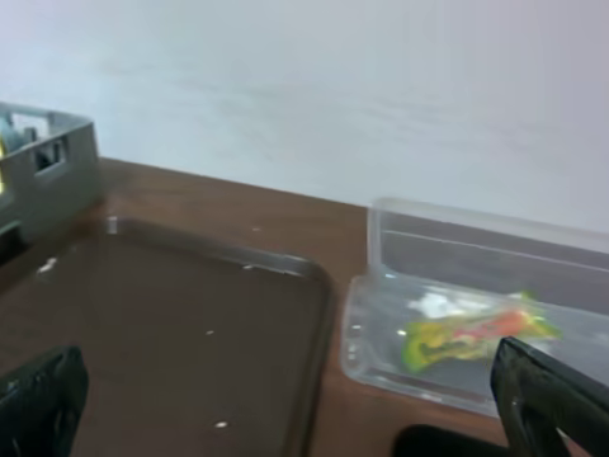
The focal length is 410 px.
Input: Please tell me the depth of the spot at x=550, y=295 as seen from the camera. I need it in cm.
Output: Roughly 46.3 centimetres
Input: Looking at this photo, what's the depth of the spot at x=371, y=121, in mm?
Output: Roughly 561 millimetres
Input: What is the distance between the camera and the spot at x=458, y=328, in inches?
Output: Roughly 14.4 inches
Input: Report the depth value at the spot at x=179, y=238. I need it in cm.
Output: Roughly 46.5 centimetres
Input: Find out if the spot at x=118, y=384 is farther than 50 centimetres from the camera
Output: No
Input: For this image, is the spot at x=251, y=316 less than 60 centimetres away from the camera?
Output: Yes
